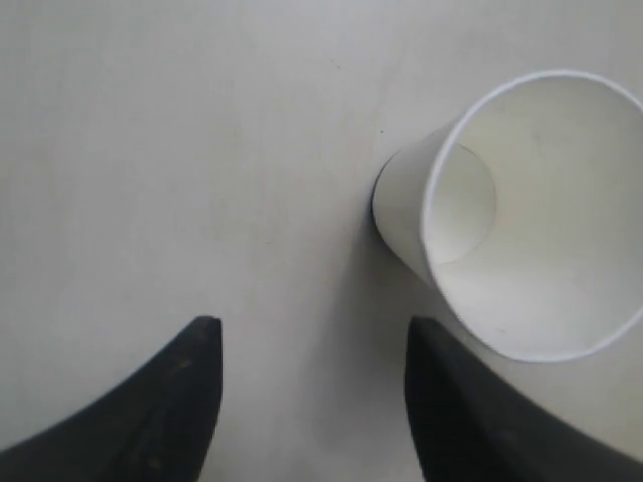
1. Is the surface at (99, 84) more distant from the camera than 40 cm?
no
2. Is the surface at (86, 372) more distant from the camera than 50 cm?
no
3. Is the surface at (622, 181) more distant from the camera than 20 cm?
no
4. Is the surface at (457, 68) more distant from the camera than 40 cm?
no
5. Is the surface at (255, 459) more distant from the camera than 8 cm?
yes
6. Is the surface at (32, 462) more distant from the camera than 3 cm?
yes
